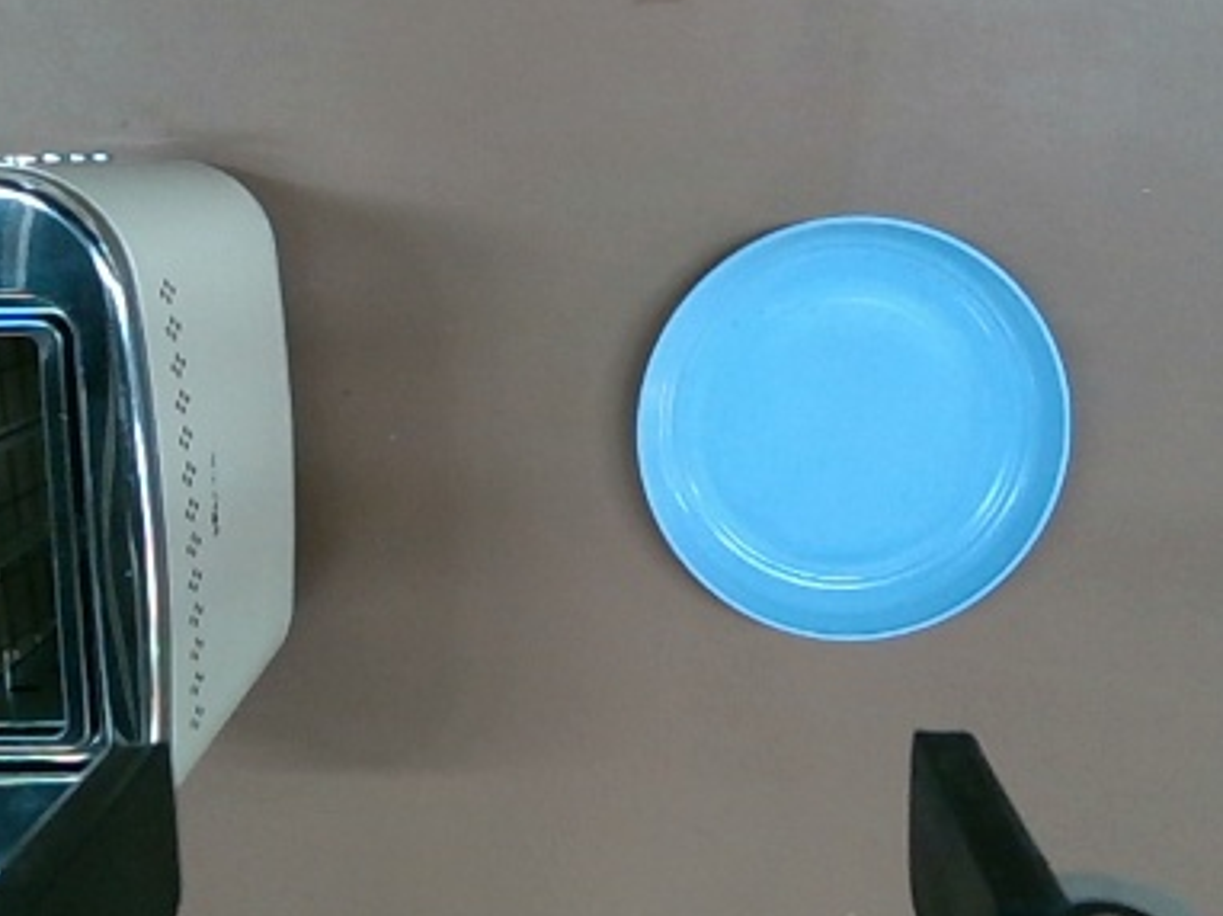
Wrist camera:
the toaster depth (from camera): 0.399 metres.
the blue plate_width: 0.196 metres.
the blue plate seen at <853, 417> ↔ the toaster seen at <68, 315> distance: 0.342 metres.
